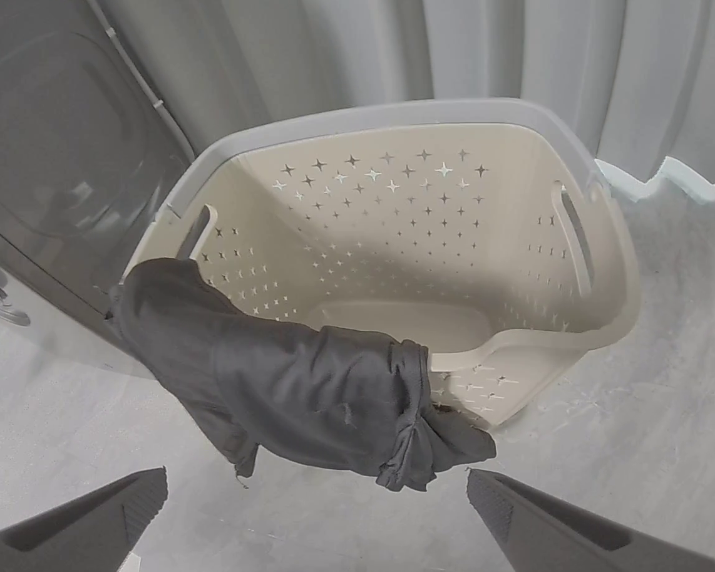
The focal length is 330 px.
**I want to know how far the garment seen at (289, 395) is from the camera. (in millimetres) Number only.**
206

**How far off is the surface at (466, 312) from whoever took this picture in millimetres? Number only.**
538

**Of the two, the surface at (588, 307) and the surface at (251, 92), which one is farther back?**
surface at (251, 92)

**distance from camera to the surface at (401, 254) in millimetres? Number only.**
485

